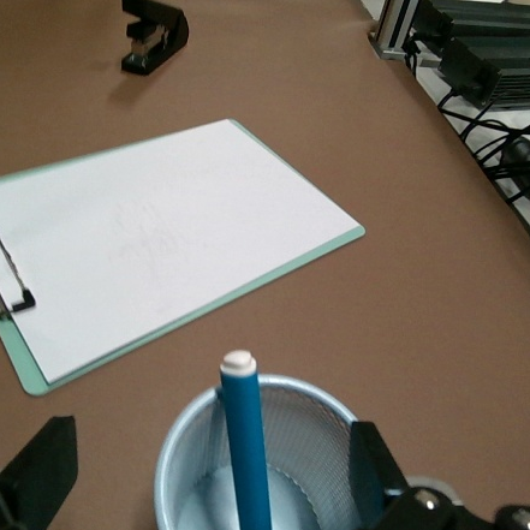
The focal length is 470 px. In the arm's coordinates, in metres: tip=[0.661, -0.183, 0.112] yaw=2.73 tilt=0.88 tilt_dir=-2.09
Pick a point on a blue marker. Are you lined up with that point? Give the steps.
Blue marker: pixel (246, 463)
Where the gripper would land if it went straight down: (201, 518)
Error right in the image ≈ 0.014 m
Error up in the image ≈ 0.000 m
Image right, in the arm's axes = (cos(yaw), sin(yaw)) = (cos(2.73), sin(2.73)) = (-0.916, 0.400)
Image up, in the arm's axes = (-sin(yaw), cos(yaw)) = (-0.400, -0.916)
Move = error right · image right + error up · image up = 0.014 · (-0.916, 0.400) + 0.000 · (-0.400, -0.916) = (-0.013, 0.006) m
New position = tip + move = (0.661, -0.183) + (-0.013, 0.006) = (0.648, -0.177) m
Distance to move = √((-0.013)² + 0.006²) = 0.014 m
Lined up (within 0.02 m)? 0.014 < 0.02, so yes
